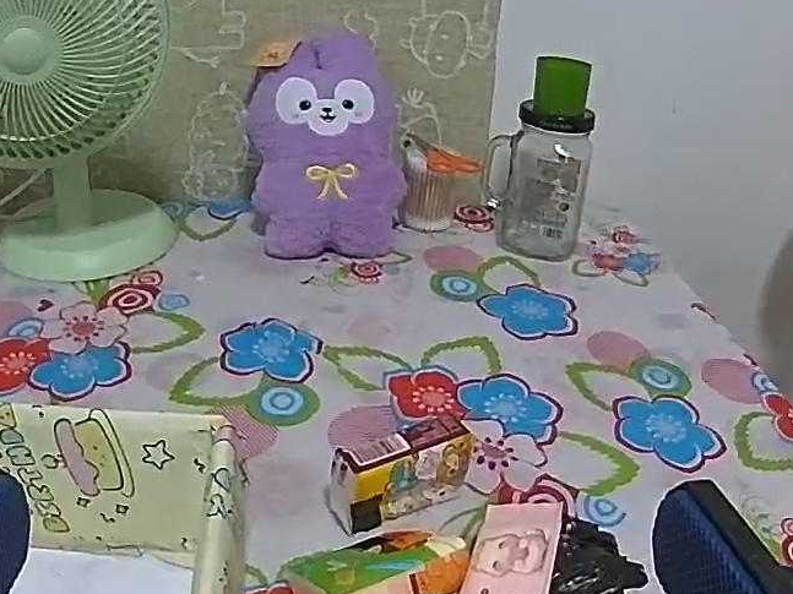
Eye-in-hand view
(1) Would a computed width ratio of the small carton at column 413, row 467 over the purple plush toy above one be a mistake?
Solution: yes
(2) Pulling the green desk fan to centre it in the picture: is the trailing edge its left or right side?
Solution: left
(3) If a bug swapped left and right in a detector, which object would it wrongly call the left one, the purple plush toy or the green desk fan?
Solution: the purple plush toy
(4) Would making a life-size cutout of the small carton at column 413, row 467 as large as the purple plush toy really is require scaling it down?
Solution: no
